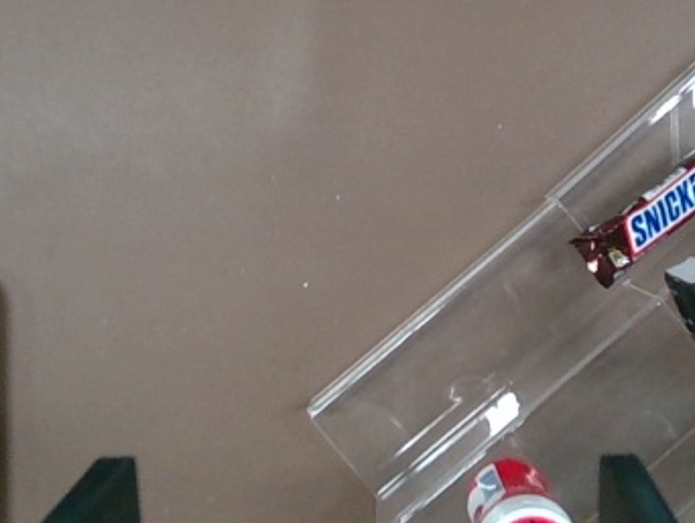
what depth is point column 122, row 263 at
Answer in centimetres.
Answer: 60
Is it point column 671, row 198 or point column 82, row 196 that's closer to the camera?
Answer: point column 671, row 198
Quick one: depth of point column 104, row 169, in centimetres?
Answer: 60
